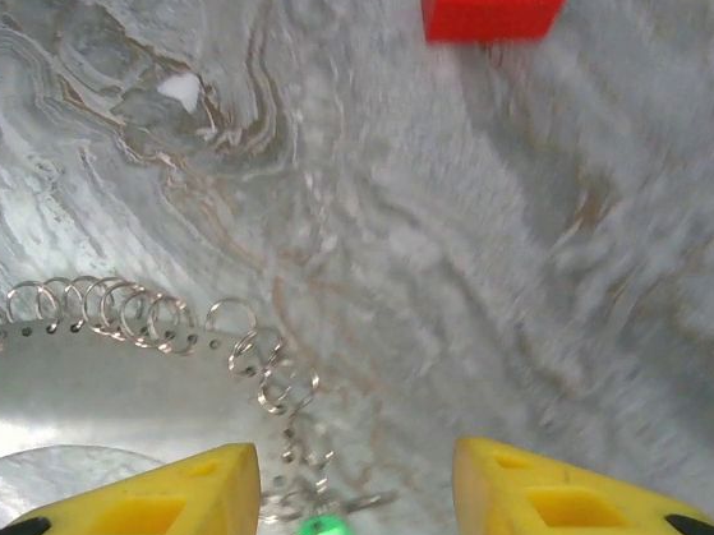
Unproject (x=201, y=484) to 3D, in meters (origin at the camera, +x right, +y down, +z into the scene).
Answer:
(-0.023, 0.032, 0.073)

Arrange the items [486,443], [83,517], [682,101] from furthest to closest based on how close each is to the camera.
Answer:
[682,101] > [486,443] > [83,517]

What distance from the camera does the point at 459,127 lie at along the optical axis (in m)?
0.238

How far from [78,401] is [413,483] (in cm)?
13.6

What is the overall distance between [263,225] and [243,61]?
86 millimetres

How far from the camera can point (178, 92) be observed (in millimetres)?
237

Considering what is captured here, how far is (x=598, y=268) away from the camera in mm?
221

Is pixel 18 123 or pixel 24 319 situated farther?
pixel 18 123

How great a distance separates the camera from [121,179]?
0.730ft

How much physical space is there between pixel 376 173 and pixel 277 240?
0.179 ft

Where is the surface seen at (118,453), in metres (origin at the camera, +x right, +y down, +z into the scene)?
(-0.092, 0.072, 0.189)

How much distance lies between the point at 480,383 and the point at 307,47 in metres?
0.179

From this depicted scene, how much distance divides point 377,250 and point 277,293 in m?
0.047

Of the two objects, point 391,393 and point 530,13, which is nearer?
point 391,393

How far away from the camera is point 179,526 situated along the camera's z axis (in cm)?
6.2

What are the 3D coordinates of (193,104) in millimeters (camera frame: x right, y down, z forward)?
(-77, -77, 236)

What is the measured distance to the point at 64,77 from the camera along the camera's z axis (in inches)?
9.31

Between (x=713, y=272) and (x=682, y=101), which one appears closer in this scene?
(x=713, y=272)

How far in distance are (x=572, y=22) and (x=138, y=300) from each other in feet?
0.830

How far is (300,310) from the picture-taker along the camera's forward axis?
8.23 inches

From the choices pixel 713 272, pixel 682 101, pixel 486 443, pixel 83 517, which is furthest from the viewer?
pixel 682 101

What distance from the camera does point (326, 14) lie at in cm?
25.4

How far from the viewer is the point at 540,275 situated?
21.8 cm
